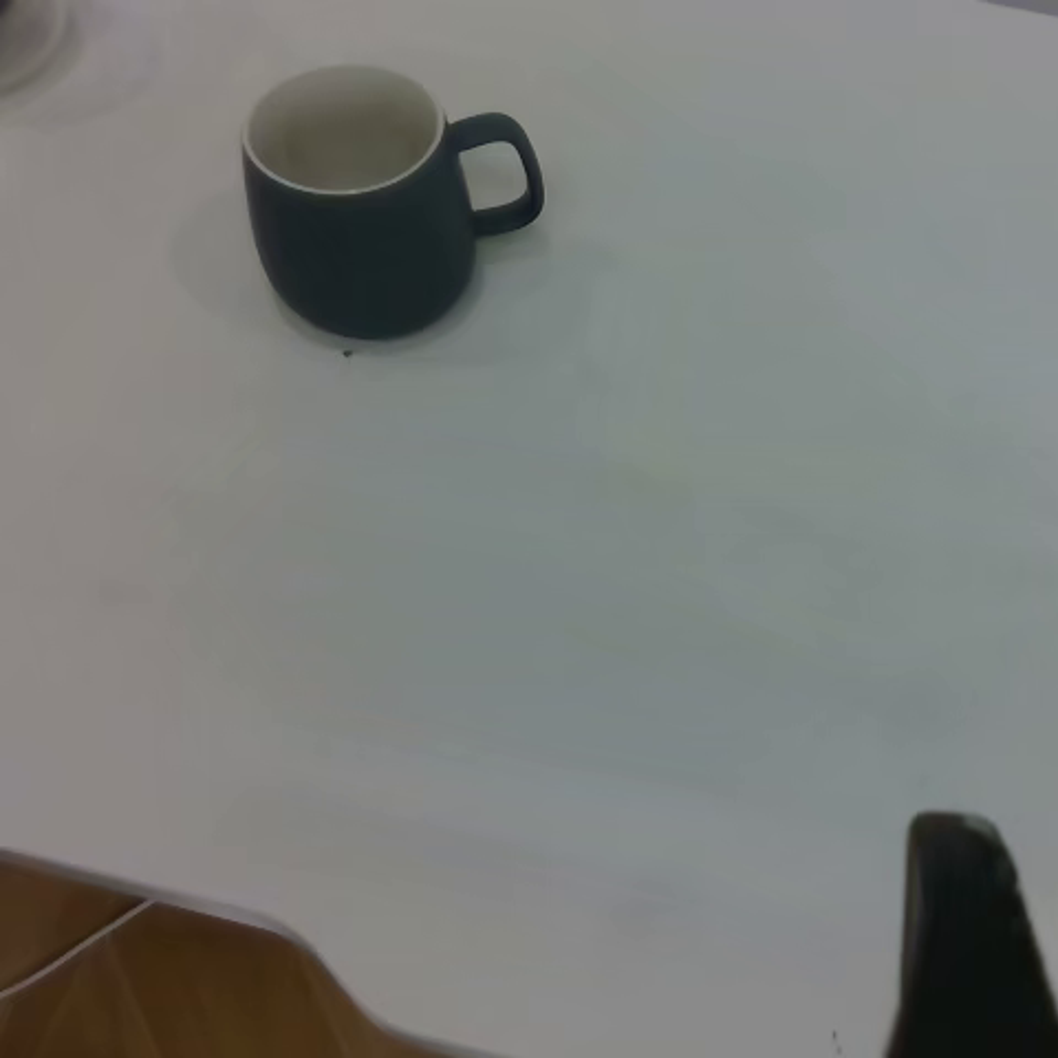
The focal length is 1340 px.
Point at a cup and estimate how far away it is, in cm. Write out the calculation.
Location: (364, 221)
Endpoints: (331, 329), (424, 89)
Size in pixels = √((424 - 331)² + (329 - 89)²) = 257 px
Physical size ≈ 10.9 cm
Distance from the camera = focal length × physical size / size in pixels = 1340 × 10.9 / 257 = 56.8 cm
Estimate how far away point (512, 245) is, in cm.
62.8
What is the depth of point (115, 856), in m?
0.473
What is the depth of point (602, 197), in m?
0.646
